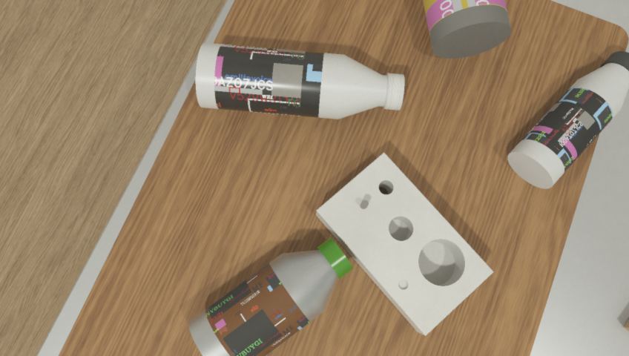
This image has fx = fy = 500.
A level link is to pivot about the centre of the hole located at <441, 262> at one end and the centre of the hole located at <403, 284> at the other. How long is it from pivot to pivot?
4 cm
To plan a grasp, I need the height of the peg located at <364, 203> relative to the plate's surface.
1 cm
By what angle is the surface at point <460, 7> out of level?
28°
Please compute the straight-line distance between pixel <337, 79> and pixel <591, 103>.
21 cm
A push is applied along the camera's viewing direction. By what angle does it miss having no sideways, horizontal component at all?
12°
